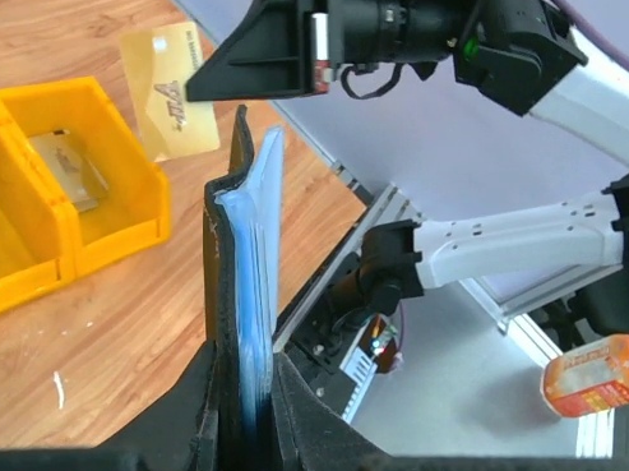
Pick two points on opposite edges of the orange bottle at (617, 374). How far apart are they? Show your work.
Physical size ≈ 10.2 cm
Opposite edges: (606, 337), (626, 404)
Apparent size = √((626 - 606)² + (404 - 337)²) = 70 px
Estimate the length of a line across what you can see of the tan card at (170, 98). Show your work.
Physical size ≈ 8.4 cm
Opposite edges: (156, 28), (182, 156)
Apparent size = √((182 - 156)² + (156 - 28)²) = 131 px
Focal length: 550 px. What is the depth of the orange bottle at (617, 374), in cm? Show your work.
Distance = focal length · physical size / apparent size = 550 · 10.2 / 70 = 80.1 cm
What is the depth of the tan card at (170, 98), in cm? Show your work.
Distance = focal length · physical size / apparent size = 550 · 8.4 / 131 = 35.3 cm
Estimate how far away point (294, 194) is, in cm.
78.5
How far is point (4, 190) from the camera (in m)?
0.509
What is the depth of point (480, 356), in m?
0.856
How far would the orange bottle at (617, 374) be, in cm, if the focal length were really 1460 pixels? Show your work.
Distance = focal length · physical size / apparent size = 1460 · 10.2 / 70 = 212.7 cm
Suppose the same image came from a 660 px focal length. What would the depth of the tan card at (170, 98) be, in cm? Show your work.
Distance = focal length · physical size / apparent size = 660 · 8.4 / 131 = 42.3 cm
